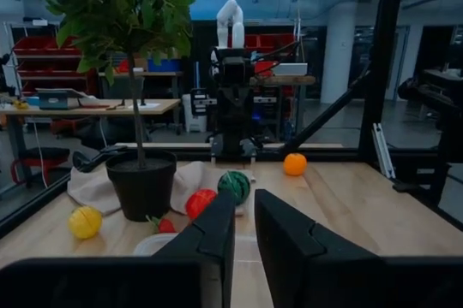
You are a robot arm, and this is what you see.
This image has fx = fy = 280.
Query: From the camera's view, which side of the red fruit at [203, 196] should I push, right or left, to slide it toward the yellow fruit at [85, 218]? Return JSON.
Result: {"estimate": "right"}
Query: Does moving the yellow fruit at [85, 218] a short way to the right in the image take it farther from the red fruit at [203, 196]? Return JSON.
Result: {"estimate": "no"}
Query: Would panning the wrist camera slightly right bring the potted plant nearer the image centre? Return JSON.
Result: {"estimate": "no"}
